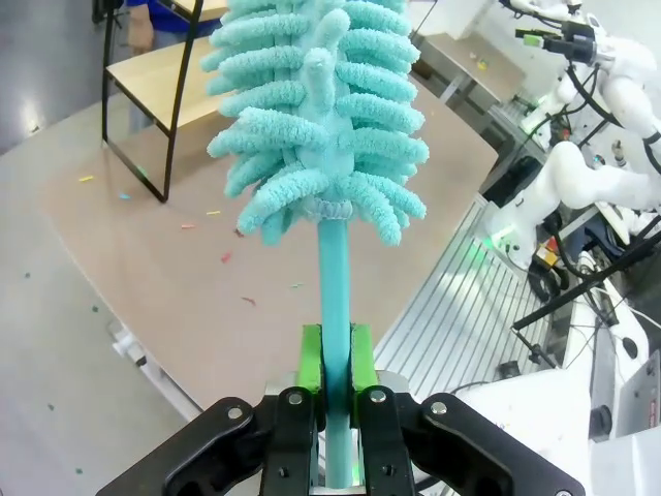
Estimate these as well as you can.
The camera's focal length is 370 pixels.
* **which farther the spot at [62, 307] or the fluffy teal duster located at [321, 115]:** the spot at [62, 307]
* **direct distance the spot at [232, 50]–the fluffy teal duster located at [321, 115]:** 4.0 cm
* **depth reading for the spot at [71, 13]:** 185.5 cm
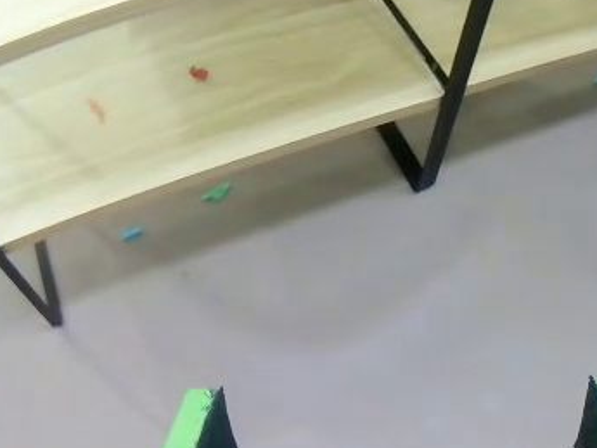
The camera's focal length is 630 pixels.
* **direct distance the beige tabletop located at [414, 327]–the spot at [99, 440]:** 32.1 cm
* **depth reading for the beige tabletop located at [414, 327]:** 59.6 cm
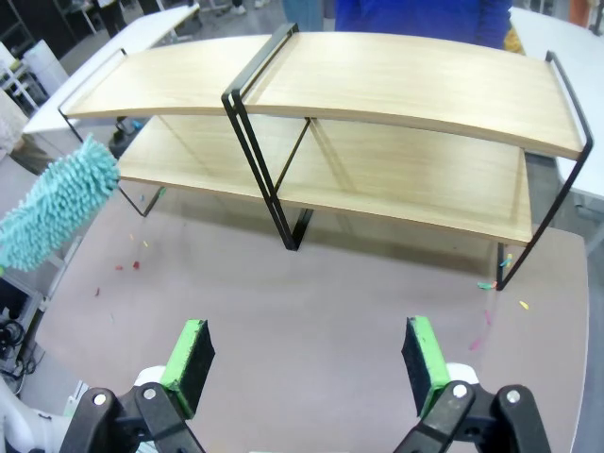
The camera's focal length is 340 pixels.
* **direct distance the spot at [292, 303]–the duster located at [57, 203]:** 43.4 cm
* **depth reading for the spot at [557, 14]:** 223.1 cm
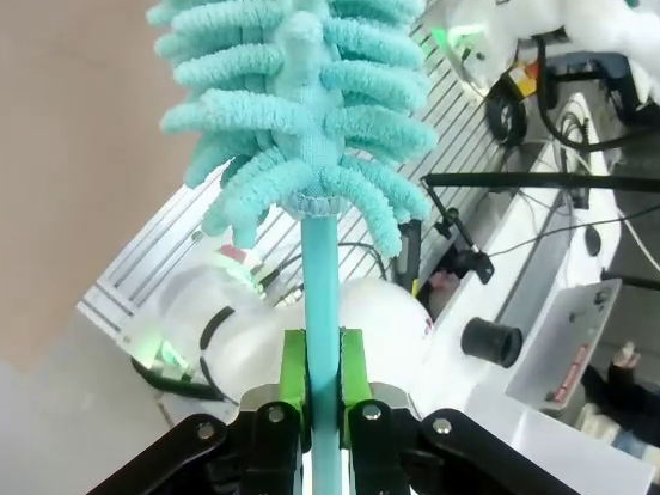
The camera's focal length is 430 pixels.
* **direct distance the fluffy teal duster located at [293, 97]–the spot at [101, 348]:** 139.0 cm
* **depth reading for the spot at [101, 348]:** 122.6 cm
